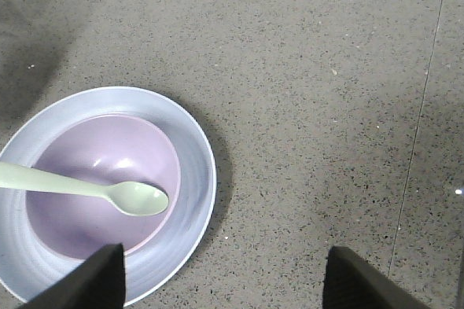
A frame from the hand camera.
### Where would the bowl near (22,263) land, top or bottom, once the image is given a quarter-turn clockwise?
top

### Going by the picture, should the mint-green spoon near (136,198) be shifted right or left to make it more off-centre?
left

